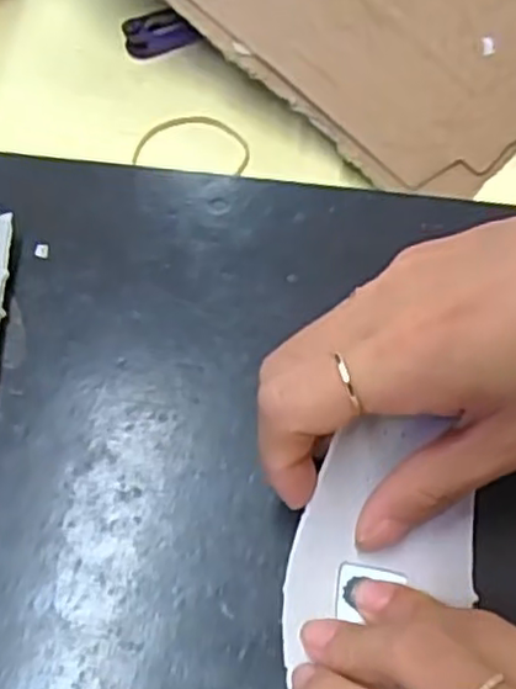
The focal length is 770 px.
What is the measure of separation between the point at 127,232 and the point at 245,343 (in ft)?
0.217

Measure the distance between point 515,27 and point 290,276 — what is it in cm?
15.0

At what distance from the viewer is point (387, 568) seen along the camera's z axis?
24.5cm

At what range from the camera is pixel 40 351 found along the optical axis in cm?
28.4

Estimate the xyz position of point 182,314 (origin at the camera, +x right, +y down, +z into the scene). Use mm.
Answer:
(-29, -9, 296)

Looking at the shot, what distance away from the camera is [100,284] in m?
0.300

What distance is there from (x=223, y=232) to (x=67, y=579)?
14.5 centimetres

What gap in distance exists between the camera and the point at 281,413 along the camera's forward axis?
0.214 m

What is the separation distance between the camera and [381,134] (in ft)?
1.139

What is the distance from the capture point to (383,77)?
0.354 meters

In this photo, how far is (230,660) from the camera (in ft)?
0.760

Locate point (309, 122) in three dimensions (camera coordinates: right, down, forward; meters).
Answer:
(0.020, -0.088, 0.354)

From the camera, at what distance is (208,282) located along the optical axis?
303 millimetres

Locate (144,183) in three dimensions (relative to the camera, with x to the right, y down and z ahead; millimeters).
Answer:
(-46, -61, 324)

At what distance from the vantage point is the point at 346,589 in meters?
0.242
